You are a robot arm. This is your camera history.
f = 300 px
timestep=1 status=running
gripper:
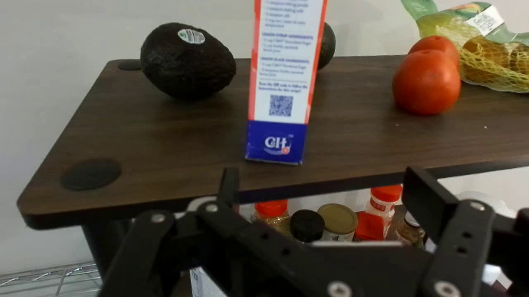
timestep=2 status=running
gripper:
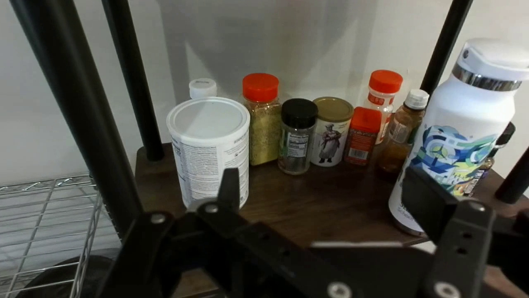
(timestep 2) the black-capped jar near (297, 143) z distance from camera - 18.3 inches
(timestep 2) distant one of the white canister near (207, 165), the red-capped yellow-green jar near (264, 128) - the red-capped yellow-green jar
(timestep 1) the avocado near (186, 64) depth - 10.1 inches
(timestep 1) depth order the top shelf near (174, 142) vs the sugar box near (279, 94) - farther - the top shelf
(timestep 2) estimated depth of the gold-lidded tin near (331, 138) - 19.2 inches
